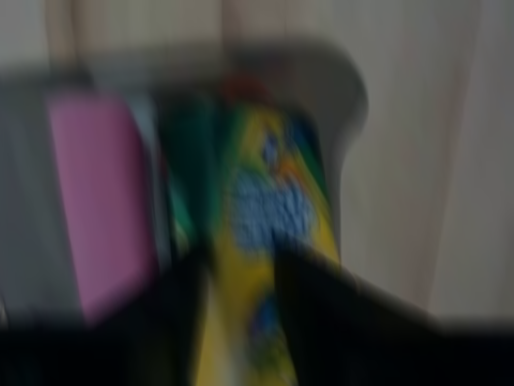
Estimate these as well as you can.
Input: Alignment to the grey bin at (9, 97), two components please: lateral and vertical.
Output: The in-plane displacement between the gripper axis and the grey bin at (9, 97) amounts to 12.3 centimeters to the left and 4.2 centimeters up.
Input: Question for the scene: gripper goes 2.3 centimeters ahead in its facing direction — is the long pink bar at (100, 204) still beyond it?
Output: no
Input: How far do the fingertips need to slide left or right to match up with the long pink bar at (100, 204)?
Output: The left/right displacement of the long pink bar at (100, 204) relative to the tool tip is 4.8 centimeters to the left.
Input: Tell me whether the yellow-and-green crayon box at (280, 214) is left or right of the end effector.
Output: With the gripper as reference, the yellow-and-green crayon box at (280, 214) sits to the right.
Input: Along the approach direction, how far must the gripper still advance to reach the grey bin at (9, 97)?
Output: In the pointing direction, the distance still to close between the jaws and the grey bin at (9, 97) is 9.9 centimeters.
